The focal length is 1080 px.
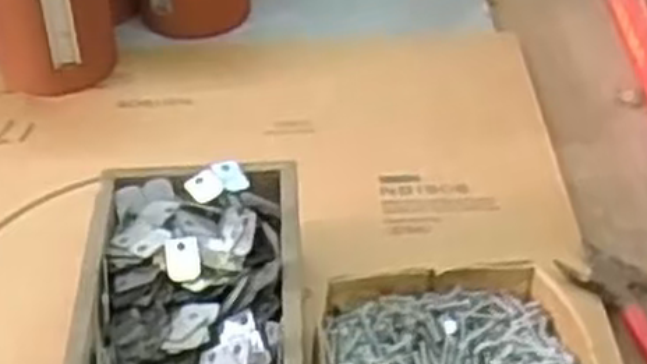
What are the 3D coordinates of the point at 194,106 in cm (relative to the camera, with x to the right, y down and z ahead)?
(-8.2, -4.8, 68.2)

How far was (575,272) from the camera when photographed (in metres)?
0.55

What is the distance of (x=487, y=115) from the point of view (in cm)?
66.5

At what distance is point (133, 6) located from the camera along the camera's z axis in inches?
29.44

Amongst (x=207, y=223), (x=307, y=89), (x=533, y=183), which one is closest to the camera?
(x=207, y=223)

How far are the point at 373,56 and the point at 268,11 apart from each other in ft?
0.31

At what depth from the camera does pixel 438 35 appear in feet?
2.43

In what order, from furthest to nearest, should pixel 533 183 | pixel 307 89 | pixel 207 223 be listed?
pixel 307 89 > pixel 533 183 > pixel 207 223

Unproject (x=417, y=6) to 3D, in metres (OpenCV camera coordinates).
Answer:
(0.065, -0.122, 0.770)

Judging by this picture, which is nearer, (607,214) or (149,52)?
(607,214)

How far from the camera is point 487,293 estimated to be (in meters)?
0.49

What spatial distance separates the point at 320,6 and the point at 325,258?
0.871 ft

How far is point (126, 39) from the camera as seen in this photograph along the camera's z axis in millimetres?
737

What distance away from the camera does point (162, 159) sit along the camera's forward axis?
2.082 ft

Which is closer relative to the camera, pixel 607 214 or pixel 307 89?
pixel 607 214

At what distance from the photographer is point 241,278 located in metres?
0.48

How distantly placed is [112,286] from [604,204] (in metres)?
0.29

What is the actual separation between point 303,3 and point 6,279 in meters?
0.33

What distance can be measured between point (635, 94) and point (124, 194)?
335mm

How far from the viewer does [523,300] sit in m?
0.49

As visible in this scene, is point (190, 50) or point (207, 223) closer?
point (207, 223)

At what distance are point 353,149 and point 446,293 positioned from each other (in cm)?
16.9

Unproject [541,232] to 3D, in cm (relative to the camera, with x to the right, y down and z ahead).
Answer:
(11.5, 2.7, 58.4)
